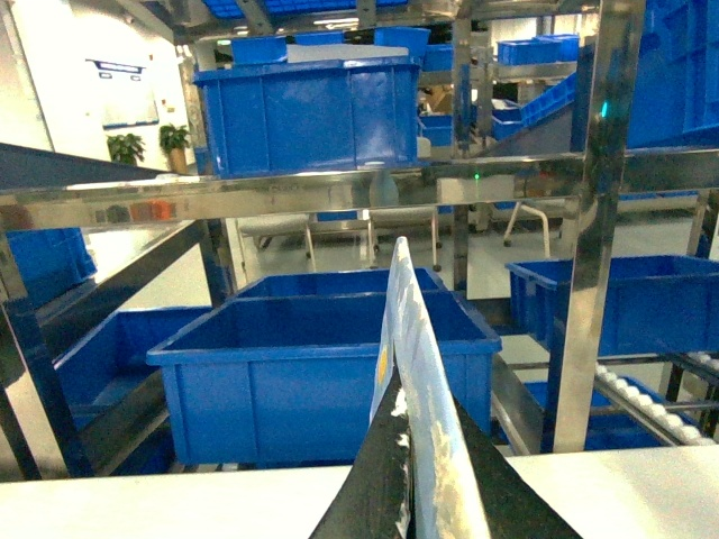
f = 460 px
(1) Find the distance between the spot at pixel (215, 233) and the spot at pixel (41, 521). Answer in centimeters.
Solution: 80.7 centimeters
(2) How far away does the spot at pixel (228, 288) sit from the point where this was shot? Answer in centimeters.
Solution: 124.8 centimeters
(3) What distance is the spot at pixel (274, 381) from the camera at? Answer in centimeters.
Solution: 60.1 centimeters
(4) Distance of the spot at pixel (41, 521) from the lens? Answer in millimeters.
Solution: 499 millimeters
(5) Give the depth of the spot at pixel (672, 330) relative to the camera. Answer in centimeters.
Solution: 95.4 centimeters
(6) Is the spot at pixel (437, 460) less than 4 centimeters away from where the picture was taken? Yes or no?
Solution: no
